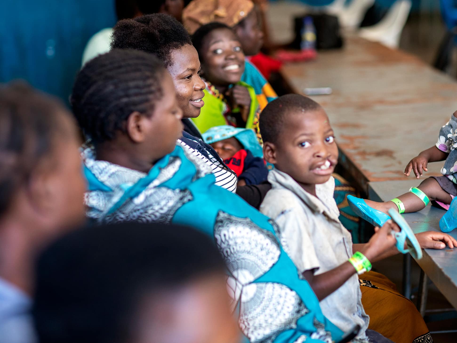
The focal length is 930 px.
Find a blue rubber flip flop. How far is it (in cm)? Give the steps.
Position in the image: (406, 237)
Opposite edges: (392, 209), (417, 259)
Size in pixels = √((417 − 392)² + (259 − 209)²) = 56 px
Actual size ≈ 12.7 cm
Distance = focal length × actual size / size in pixels = 930 × 12.7 / 56 = 210.9 cm
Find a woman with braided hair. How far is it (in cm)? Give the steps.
Position in the image: (186, 87)
Opposite edges: (142, 17), (257, 208)
Size in pixels = √((257 − 142)² + (208 − 17)²) = 223 px
Actual size ≈ 59.1 cm
Distance = focal length × actual size / size in pixels = 930 × 59.1 / 223 = 246.5 cm
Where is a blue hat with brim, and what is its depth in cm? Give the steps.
Position in the image: (238, 134)
Opposite edges: (206, 131), (262, 146)
Size in pixels = √((262 − 206)² + (146 − 131)²) = 58 px
Actual size ≈ 18.5 cm
Distance = focal length × actual size / size in pixels = 930 × 18.5 / 58 = 296.6 cm
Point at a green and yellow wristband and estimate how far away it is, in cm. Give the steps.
Position in the image: (414, 192)
Opposite edges: (396, 205), (425, 194)
Size in pixels = √((425 − 396)² + (205 − 194)²) = 31 px
Actual size ≈ 8.6 cm
Distance = focal length × actual size / size in pixels = 930 × 8.6 / 31 = 258.0 cm
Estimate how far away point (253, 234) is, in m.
1.995
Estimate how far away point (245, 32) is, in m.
3.757
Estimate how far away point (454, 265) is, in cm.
220.0
